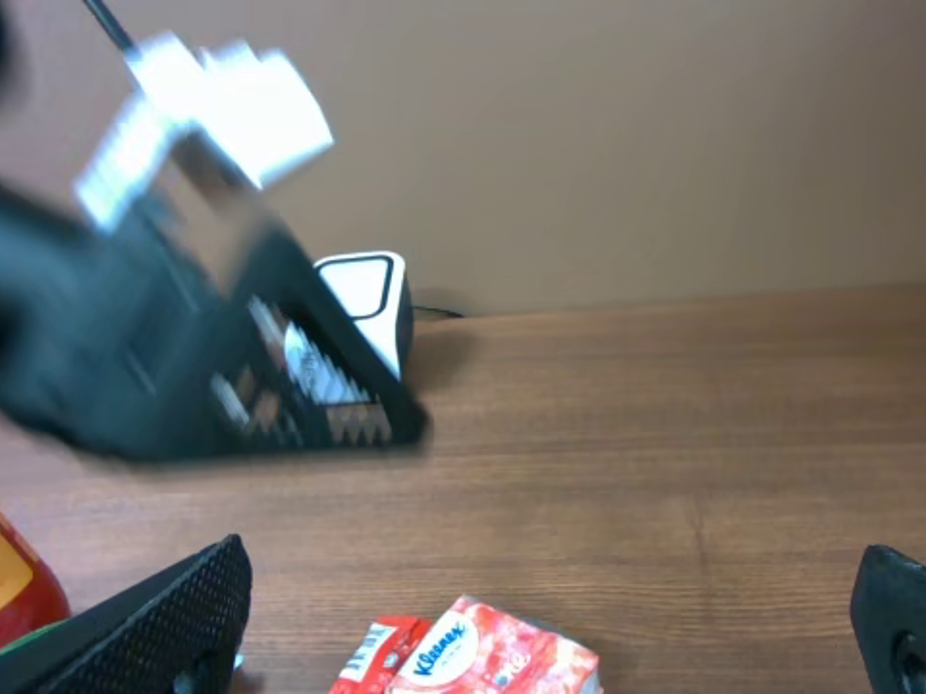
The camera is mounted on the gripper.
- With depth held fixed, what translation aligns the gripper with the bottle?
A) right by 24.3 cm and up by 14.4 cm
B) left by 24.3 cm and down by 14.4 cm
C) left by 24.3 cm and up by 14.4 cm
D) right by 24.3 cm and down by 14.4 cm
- B
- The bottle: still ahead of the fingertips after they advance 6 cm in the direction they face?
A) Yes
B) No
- A
